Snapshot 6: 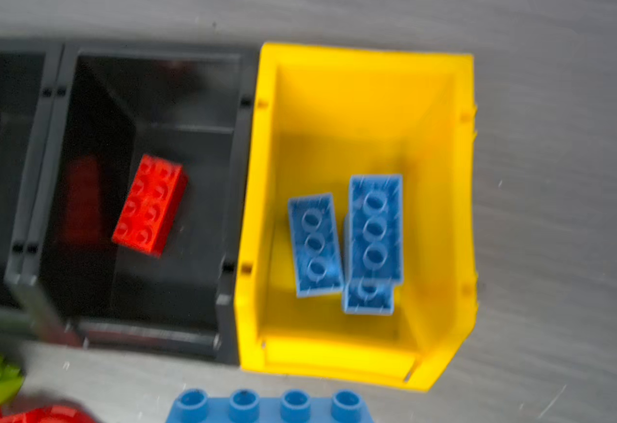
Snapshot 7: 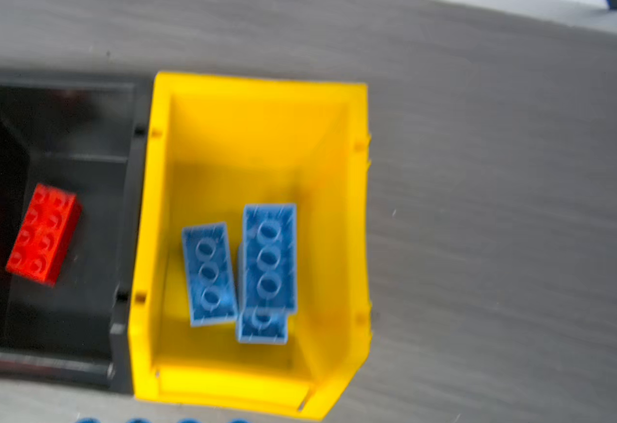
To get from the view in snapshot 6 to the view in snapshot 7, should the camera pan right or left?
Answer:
right
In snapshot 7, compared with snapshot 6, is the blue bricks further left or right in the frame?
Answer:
left
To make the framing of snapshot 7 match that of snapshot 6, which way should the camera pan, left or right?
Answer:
left
